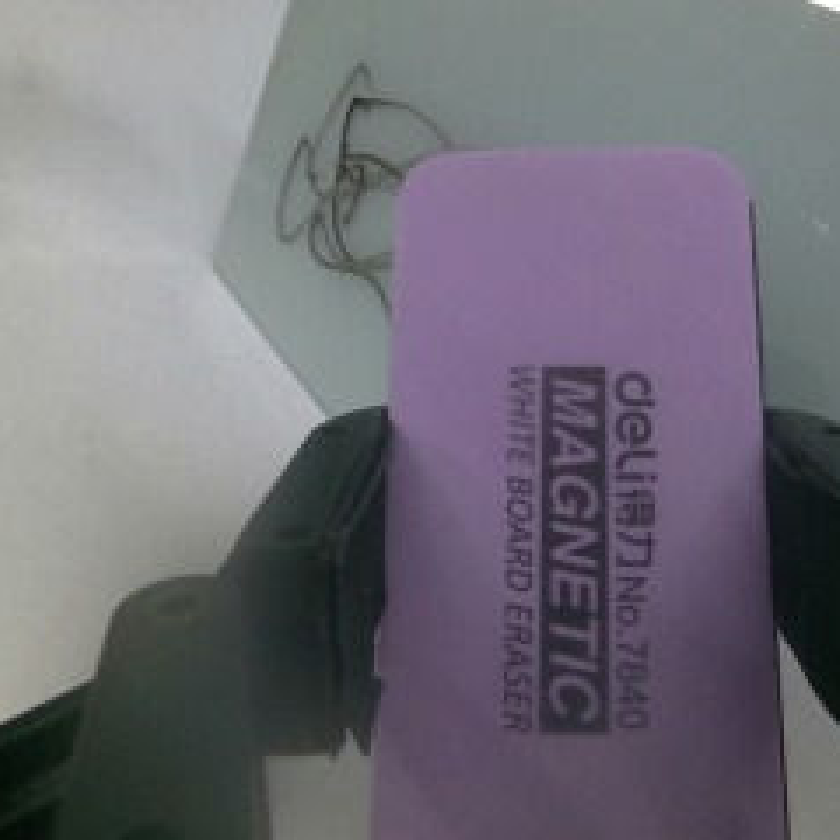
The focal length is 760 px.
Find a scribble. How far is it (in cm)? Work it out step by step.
Position in the image: (344, 169)
Opposite edges: (325, 266), (392, 100)
Size in the image = √((392 - 325)² + (266 - 100)²) = 179 px
Real size ≈ 5.2 cm
Depth = focal length · real size / size in the image = 760 · 5.2 / 179 = 22.1 cm
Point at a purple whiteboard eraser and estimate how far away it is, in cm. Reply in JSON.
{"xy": [582, 705], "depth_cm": 7.8}
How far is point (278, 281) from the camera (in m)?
0.25
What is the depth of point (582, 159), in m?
0.09
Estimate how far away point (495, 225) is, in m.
0.09
